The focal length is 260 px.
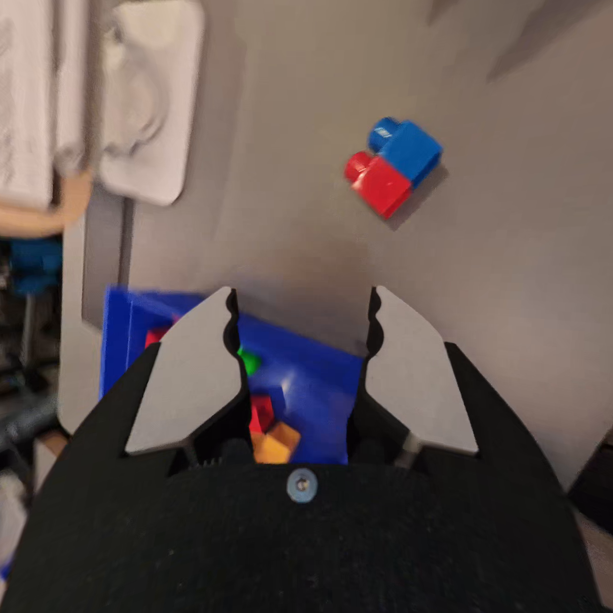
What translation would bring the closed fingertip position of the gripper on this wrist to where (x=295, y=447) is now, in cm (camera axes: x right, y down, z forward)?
(-1.2, 18.1, 16.9)

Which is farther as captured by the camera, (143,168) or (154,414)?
(143,168)

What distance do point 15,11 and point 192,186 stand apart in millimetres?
170

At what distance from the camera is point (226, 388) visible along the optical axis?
7.3 cm

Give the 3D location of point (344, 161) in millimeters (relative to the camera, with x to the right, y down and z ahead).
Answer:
(38, -143, 254)

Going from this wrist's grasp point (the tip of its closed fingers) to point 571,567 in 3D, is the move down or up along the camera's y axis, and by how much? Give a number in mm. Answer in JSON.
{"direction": "down", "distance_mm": 53}

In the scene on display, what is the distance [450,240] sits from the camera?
0.229 metres

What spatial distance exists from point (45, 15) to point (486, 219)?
0.370 metres

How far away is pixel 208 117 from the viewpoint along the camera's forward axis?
0.308 m

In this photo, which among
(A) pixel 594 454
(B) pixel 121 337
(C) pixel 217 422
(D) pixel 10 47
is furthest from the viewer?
(B) pixel 121 337

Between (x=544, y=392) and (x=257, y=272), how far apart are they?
0.983 feet

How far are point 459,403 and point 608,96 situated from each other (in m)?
0.265

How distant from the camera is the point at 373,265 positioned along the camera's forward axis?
258 mm

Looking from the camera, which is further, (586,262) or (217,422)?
(586,262)

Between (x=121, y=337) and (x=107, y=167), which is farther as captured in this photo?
(x=107, y=167)

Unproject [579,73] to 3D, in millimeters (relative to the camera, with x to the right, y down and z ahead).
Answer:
(194, -165, 183)

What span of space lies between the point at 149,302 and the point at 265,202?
16.2 cm

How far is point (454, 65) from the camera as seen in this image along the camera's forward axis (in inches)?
8.24

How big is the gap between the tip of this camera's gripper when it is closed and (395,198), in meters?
0.130

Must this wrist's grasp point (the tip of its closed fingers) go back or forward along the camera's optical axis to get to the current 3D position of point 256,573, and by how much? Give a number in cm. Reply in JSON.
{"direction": "back", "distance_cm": 10.4}

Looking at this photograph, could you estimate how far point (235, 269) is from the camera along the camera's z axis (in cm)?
32.5

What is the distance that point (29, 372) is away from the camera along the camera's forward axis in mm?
2083

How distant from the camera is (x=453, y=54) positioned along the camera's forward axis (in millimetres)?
209

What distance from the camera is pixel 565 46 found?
0.601 feet

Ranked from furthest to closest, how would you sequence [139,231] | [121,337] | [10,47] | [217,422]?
[139,231], [121,337], [10,47], [217,422]

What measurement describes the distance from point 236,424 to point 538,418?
27.3 centimetres

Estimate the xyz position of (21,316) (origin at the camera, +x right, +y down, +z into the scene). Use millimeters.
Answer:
(-2241, 79, 2025)
